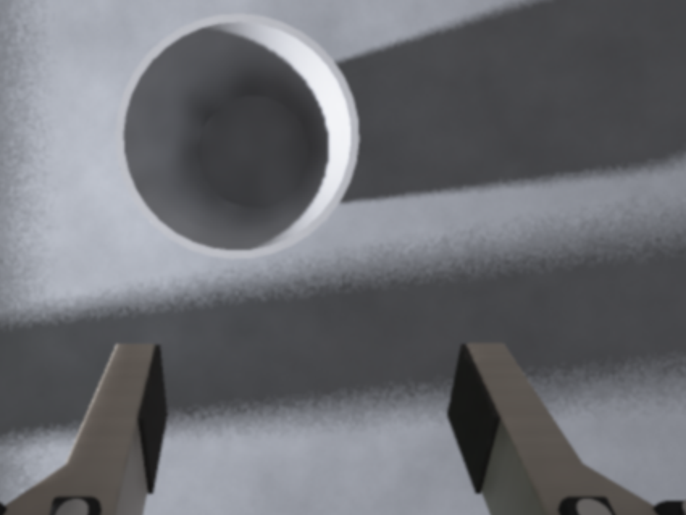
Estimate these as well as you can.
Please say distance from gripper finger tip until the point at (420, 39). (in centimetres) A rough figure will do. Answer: 21
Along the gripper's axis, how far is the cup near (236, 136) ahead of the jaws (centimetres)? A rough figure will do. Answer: 18
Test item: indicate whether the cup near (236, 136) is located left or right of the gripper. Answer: left
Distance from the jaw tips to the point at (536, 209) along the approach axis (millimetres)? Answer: 161
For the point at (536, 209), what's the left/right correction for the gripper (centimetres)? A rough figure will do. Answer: right: 13
